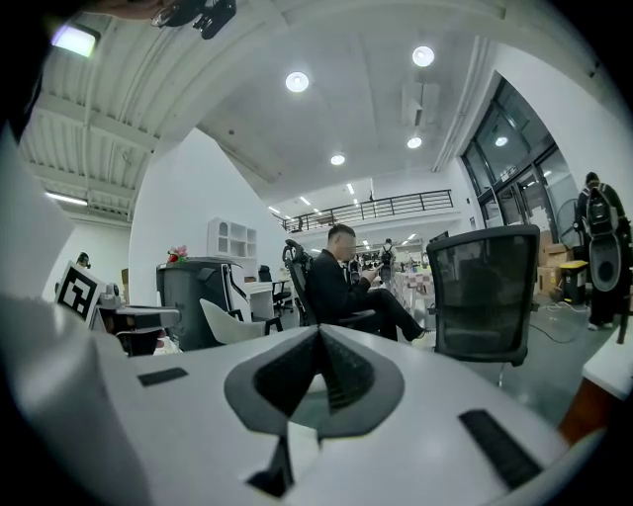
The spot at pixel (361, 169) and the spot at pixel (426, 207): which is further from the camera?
The spot at pixel (361, 169)

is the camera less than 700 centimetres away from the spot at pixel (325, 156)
Yes

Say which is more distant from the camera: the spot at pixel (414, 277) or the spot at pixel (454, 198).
The spot at pixel (454, 198)

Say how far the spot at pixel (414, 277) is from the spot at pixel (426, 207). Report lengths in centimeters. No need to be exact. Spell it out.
Four hundred ninety centimetres

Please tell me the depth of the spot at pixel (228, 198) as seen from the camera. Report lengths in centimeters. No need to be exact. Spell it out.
Two hundred seventy-three centimetres

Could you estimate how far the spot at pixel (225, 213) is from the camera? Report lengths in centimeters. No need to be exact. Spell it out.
Two hundred sixty-one centimetres

